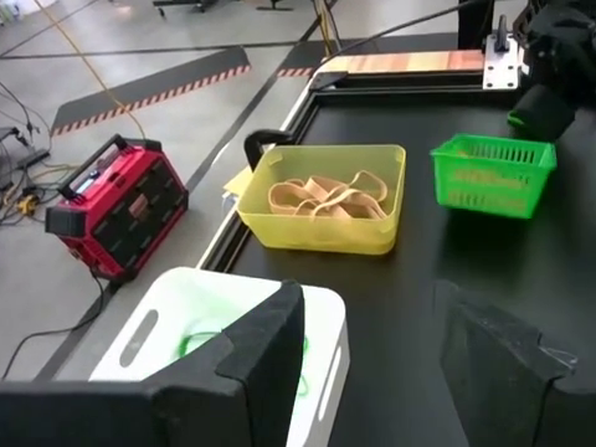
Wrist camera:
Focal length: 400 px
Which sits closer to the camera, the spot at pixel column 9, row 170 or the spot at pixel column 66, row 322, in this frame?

spot at pixel column 66, row 322

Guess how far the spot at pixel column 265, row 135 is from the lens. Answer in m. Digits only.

0.62

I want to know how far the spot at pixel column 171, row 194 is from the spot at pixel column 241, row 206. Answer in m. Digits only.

1.49

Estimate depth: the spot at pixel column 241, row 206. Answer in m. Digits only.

0.48

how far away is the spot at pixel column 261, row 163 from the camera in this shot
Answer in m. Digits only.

0.53

